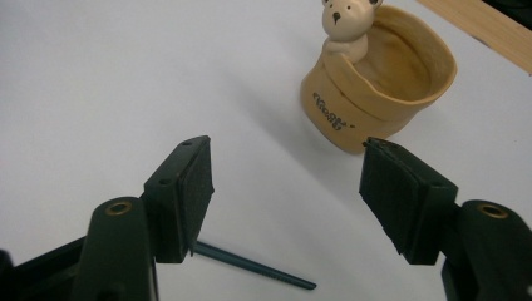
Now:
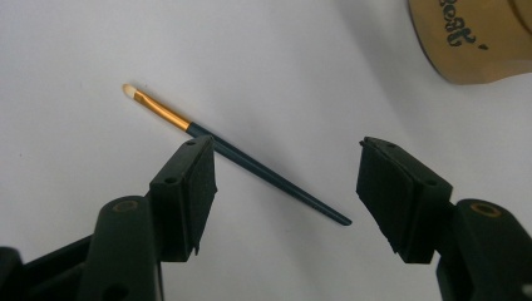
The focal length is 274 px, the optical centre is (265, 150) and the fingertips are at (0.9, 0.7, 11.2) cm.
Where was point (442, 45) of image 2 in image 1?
[332, 131]
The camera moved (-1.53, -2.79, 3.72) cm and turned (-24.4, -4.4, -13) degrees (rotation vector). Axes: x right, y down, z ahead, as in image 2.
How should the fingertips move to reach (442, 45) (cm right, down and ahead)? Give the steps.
Match in image 1: (332, 131)
Lens distortion: small
Without the rotation = (332, 131) rotated by (24.4, 4.4, 13) degrees = (382, 23)
Shift in x = 382 - 442 = -60 px
Pixels from centre = 382 - 265 = 117 px
Depth = (focal length * move right - pixels from centre * move ahead) / shift = (274 * (-1.53) - 117 * 3.72) / (-60) = (-419.22 - 435.24) / (-60) = -854.46 / (-60) = 14.2 cm
Right of the camera = (x - centre x) * depth / focal length = (442 - 265) * 14.2 / 274 = 9.2 cm
Down from the camera = (y - centre y) * depth / focal length = (45 - 150) * 14.2 / 274 = -5.4 cm
From the fingertips = (right, down, depth) - fingertips = (9.2, -5.4, 14.2) - (0.9, 0.7, 11.2) = (8.3, -6.1, 3.0) cm
Between the fingers? no
